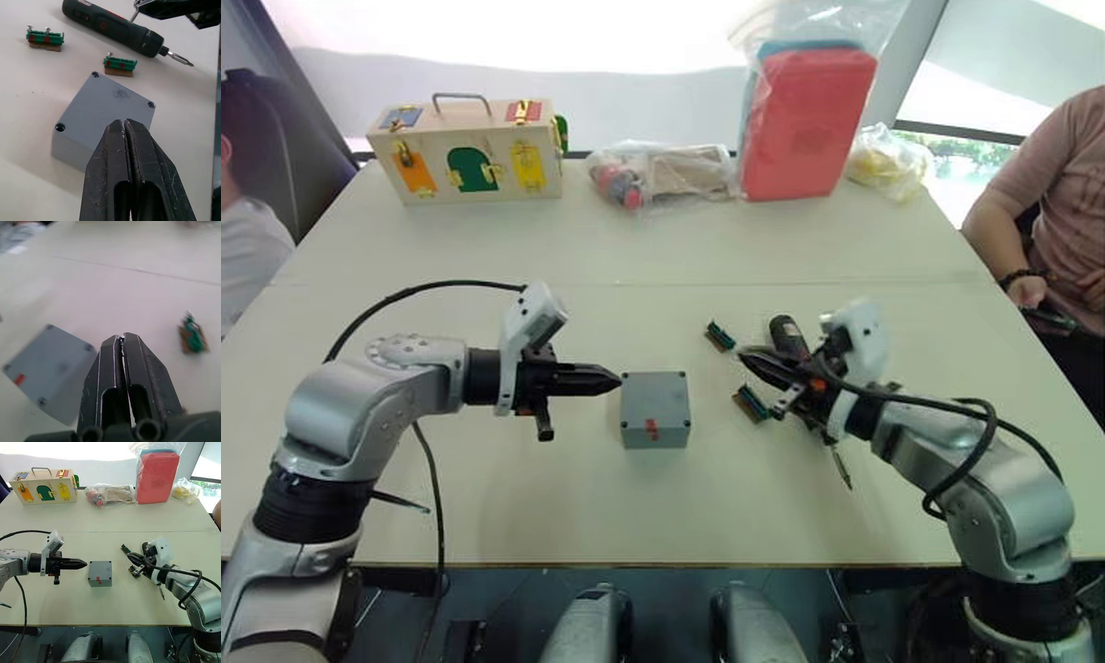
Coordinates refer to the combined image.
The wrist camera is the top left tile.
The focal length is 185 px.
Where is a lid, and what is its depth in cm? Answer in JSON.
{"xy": [115, 99], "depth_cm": 16.8}
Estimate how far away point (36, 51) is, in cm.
23.9
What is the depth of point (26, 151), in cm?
17.1
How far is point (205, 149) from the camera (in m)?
0.246
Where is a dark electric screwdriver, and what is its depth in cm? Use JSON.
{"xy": [110, 28], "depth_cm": 28.0}
